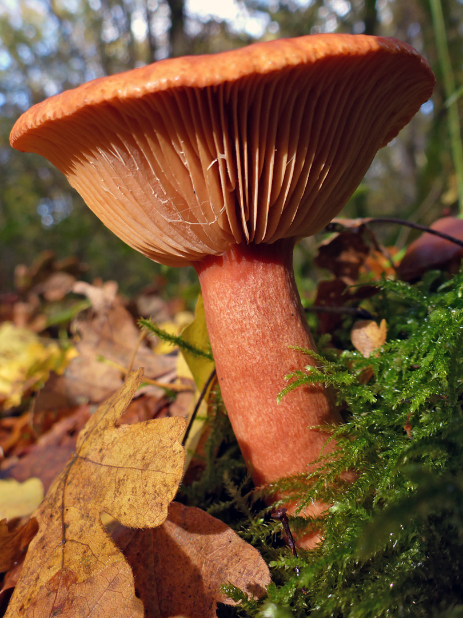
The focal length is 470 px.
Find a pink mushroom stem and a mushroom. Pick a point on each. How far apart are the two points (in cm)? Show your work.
Pink mushroom stem: pixel (263, 357), depth ≈ 7.6 cm
Mushroom: pixel (240, 193), depth ≈ 6.8 cm
Difference across the image ≈ 2.5 cm
Depth difference = 7.6 - 6.8 = 0.8 cm
Distance = √(difference across the image² + depth difference²) = √(2.5² + 0.8²) = 2.6 cm
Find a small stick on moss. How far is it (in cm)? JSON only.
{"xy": [288, 535], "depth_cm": 6.5}
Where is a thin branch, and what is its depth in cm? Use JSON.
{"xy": [198, 405], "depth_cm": 8.9}
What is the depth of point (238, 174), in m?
0.066
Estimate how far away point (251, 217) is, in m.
0.072
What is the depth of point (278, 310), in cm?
7.7
